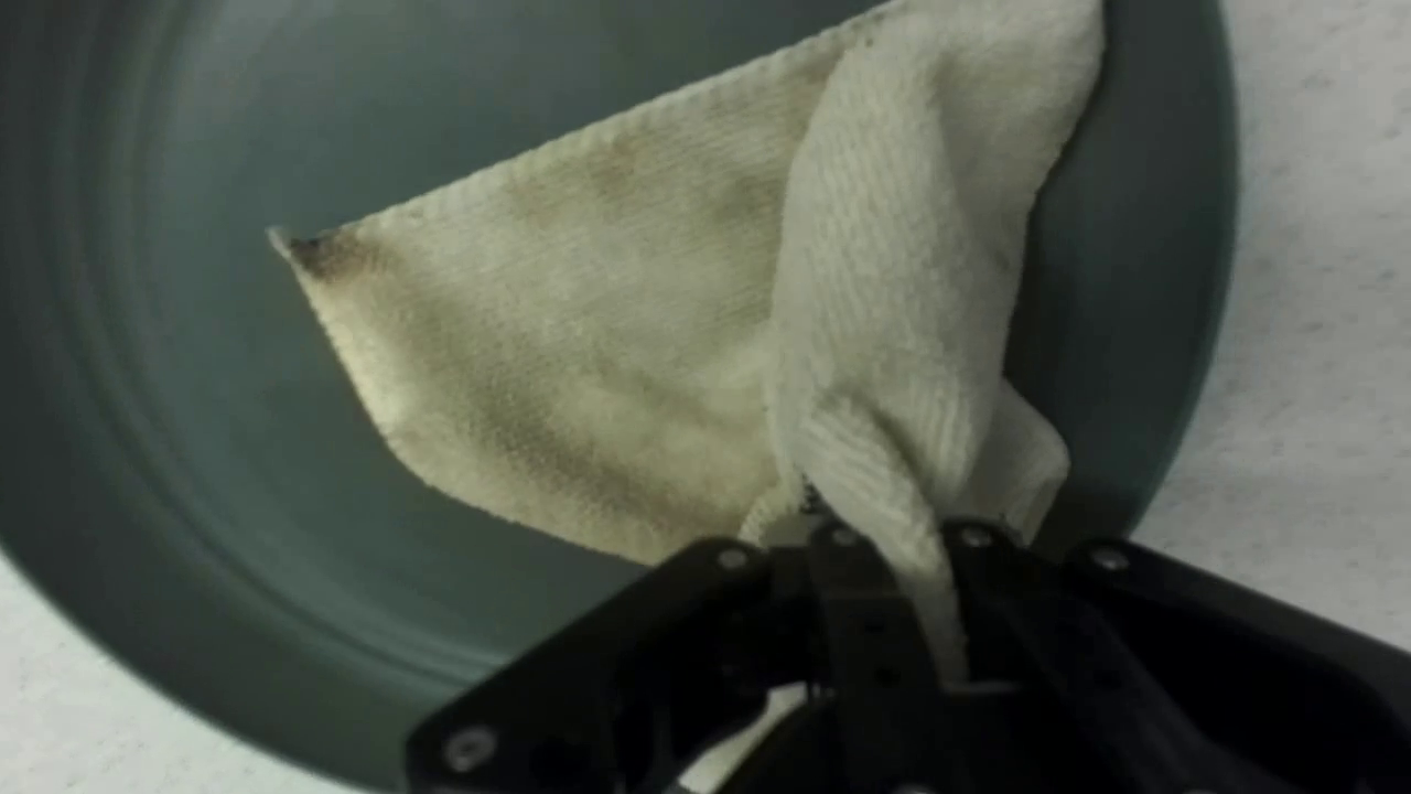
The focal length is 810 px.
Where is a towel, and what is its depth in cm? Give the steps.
Pixel: (594, 331)
Edges: (298, 284), (1006, 343)
Apparent size = sqrt((1006 - 298)**2 + (343 - 284)**2) = 710 px
Physical size ~ 15.0 cm
Depth = focal length * physical size / apparent size = 810 * 15.0 / 710 = 17.1 cm
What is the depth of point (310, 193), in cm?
17.4
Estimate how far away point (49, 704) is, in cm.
23.7
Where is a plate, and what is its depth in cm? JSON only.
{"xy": [209, 365], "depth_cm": 19.1}
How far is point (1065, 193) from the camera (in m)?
0.172
